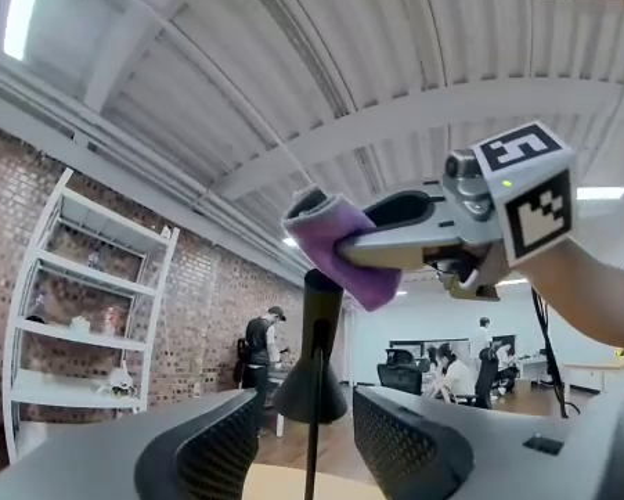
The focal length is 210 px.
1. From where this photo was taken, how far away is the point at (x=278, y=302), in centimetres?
356.5
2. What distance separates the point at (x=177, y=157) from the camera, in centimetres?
203.9
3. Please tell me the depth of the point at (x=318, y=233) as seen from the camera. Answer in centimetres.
17.2
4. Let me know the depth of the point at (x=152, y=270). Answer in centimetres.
179.5
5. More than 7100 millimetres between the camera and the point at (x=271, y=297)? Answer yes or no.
no
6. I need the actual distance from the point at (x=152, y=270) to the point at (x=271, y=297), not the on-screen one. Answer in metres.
1.975
